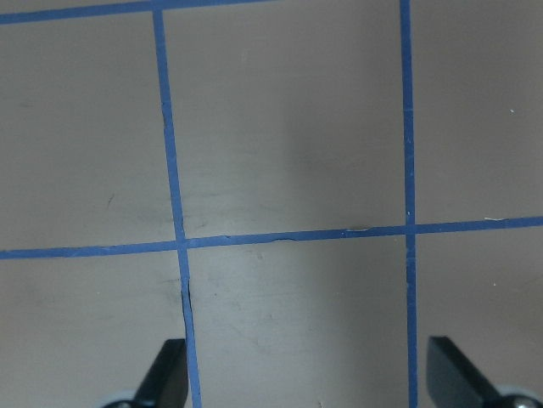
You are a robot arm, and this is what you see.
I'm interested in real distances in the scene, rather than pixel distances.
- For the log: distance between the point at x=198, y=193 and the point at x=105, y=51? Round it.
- Best guess: 17 centimetres.
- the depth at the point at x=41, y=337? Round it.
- It's roughly 43 centimetres from the lens.
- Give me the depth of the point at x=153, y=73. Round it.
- Depth: 39 centimetres.
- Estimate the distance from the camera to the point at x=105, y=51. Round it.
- It's about 39 centimetres away.
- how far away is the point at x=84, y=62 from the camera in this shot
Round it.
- The depth is 39 centimetres.
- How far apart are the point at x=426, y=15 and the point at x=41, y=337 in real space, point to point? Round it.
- Around 53 centimetres, point to point.
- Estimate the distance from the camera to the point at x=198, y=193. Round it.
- 41 centimetres.
